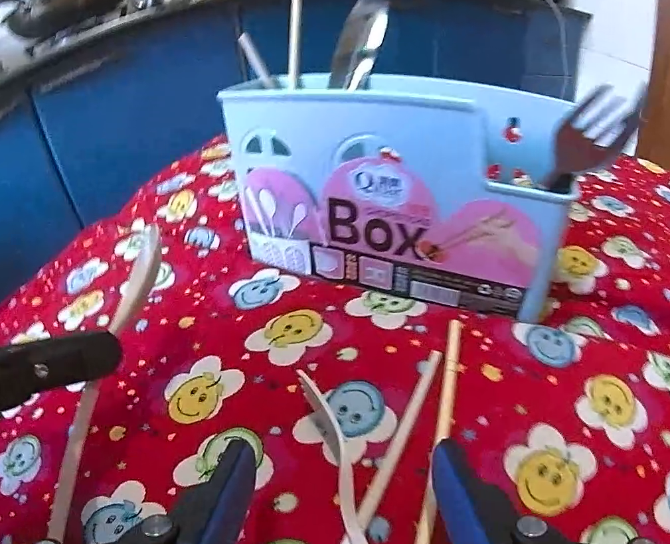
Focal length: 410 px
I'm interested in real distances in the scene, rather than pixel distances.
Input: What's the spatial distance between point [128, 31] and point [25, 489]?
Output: 68 cm
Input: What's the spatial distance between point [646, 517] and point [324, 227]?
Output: 21 cm
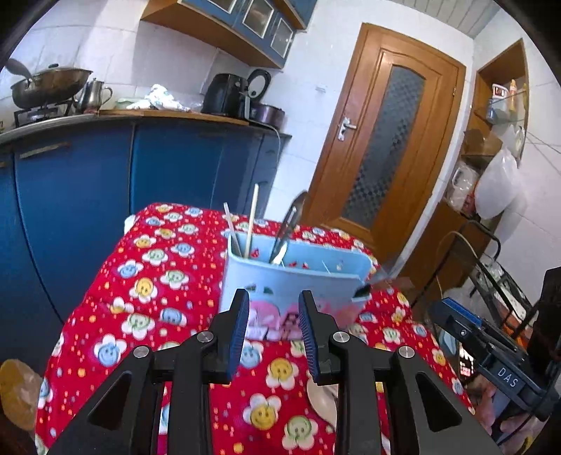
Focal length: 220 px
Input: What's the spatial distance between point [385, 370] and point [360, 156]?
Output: 155 cm
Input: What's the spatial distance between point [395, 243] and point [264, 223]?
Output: 134 cm
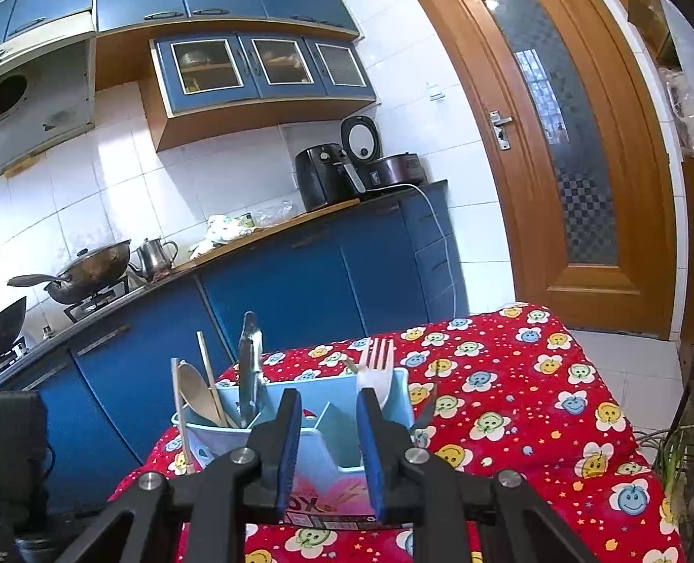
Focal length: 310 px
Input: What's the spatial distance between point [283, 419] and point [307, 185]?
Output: 131 cm
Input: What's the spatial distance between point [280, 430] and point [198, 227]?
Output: 128 cm
